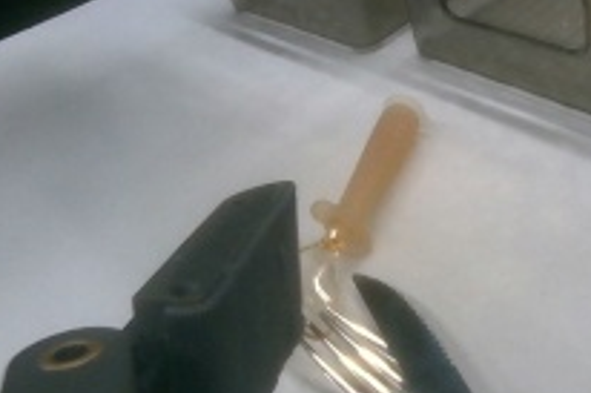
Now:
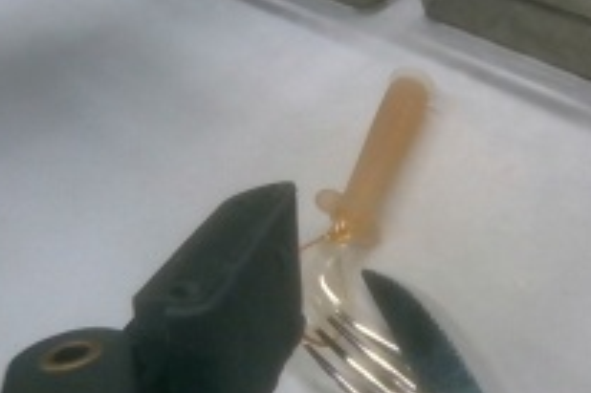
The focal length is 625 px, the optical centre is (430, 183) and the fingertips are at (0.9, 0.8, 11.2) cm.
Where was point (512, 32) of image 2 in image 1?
[498, 66]
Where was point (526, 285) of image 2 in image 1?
[508, 288]
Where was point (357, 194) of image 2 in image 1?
[351, 206]
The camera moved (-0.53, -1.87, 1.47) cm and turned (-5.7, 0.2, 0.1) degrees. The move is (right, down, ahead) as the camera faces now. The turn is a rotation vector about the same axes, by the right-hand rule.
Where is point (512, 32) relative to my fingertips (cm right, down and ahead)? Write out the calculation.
Same point in image 1: (498, 66)
Lens distortion: small
Corrected for the turn = (498, 66) rotated by (5.7, -0.2, -0.1) degrees = (497, 0)
Disparity in y = 0 - 32 = -32 px
Pixels from centre = 0 - 183 = -183 px
Depth = (focal length * move down - pixels from centre * move ahead) / disparity = (625 * (-1.87) - (-183) * 1.47) / (-32) = (-1168.75 - (-269.01)) / (-32) = -899.74 / (-32) = 28.1 cm
Right of the camera = (x - centre x) * depth / focal length = (512 - 430) * 28.1 / 625 = 3.7 cm
Down from the camera = (y - centre y) * depth / focal length = (32 - 183) * 28.1 / 625 = -6.8 cm
From the fingertips = (right, down, depth) - fingertips = (3.7, -6.8, 28.1) - (0.9, 0.8, 11.2) = (2.8, -7.6, 16.9) cm
Is that point where the fingertips would close? no
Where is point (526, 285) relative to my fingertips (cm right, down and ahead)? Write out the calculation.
Same point in image 1: (508, 288)
Lens distortion: small
Corrected for the turn = (508, 288) rotated by (5.7, -0.2, -0.1) degrees = (505, 225)
Disparity in y = 225 - 285 = -60 px
Pixels from centre = 225 - 183 = 42 px
Depth = (focal length * move down - pixels from centre * move ahead) / disparity = (625 * (-1.87) - 42 * 1.47) / (-60) = (-1168.75 - 61.74) / (-60) = -1230.49 / (-60) = 20.5 cm
Right of the camera = (x - centre x) * depth / focal length = (526 - 430) * 20.5 / 625 = 3.1 cm
Down from the camera = (y - centre y) * depth / focal length = (285 - 183) * 20.5 / 625 = 3.3 cm
From the fingertips = (right, down, depth) - fingertips = (3.1, 3.3, 20.5) - (0.9, 0.8, 11.2) = (2.2, 2.5, 9.3) cm
Is that point where the fingertips would close? no
